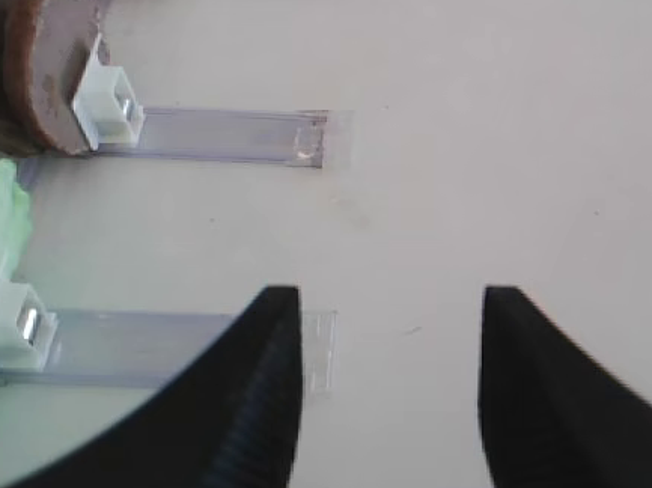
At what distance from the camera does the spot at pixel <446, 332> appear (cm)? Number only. 31.4
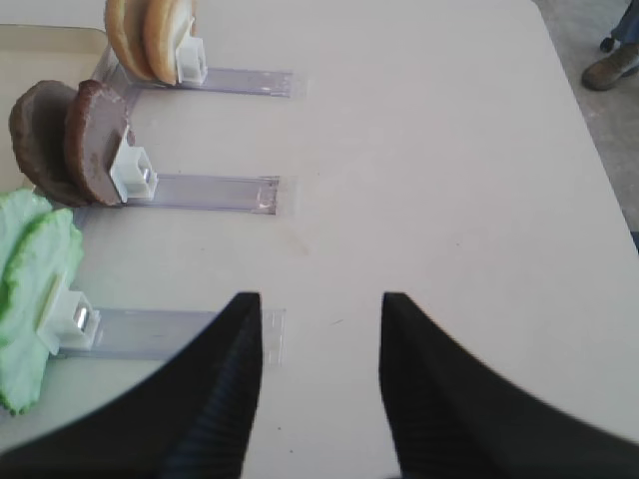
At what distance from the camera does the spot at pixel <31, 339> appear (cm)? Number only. 25.0
